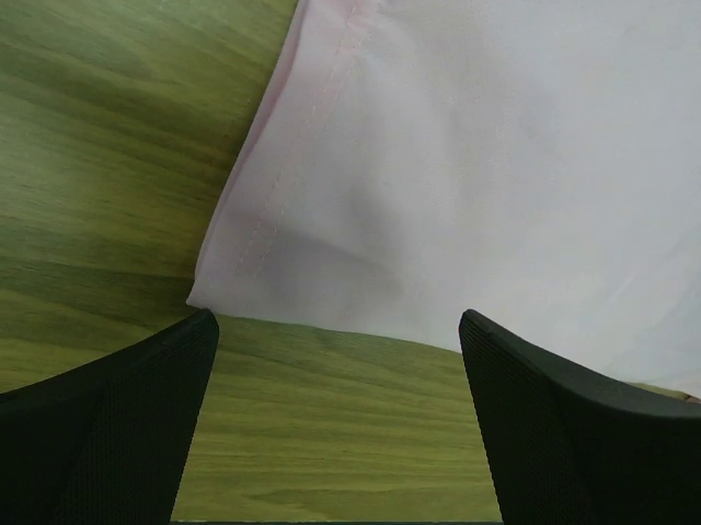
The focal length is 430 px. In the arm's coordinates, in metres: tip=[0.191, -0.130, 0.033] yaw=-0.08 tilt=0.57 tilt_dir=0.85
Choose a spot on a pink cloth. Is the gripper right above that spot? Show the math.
Pink cloth: pixel (449, 158)
Spot straight below the gripper: (316, 292)
Offset right in the picture ≈ 0.056 m
Offset up in the picture ≈ 0.049 m
Picture right, in the arm's axes = (cos(yaw), sin(yaw)) = (cos(-0.08), sin(-0.08)) = (0.997, -0.080)
Picture up, in the arm's axes = (-sin(yaw), cos(yaw)) = (0.080, 0.997)
Move = offset right × picture right + offset up × picture up = 0.056 × (0.997, -0.080) + 0.049 × (0.080, 0.997) = (0.060, 0.044) m
Target = tip + move = (0.191, -0.130) + (0.060, 0.044) = (0.251, -0.086) m
Distance to move = √(0.060² + 0.044²) = 0.074 m
Lined up (within 0.02 m)? 0.074 ≥ 0.02, so no
